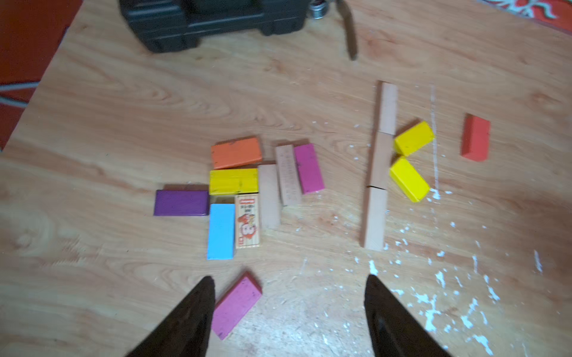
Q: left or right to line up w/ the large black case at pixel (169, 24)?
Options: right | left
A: left
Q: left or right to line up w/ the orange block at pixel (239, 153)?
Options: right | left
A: left
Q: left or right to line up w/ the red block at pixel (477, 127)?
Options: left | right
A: right
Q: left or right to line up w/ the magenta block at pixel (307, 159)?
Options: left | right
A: right
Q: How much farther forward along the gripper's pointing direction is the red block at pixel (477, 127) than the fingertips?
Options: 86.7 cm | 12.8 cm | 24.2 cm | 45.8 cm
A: 24.2 cm
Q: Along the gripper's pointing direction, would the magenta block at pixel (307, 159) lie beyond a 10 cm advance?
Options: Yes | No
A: Yes
